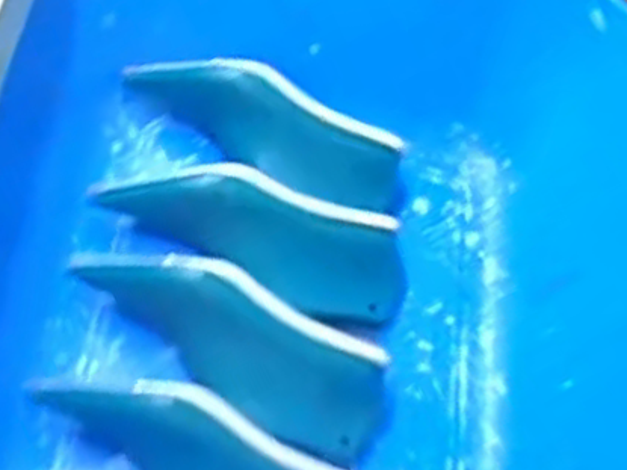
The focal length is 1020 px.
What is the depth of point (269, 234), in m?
0.799
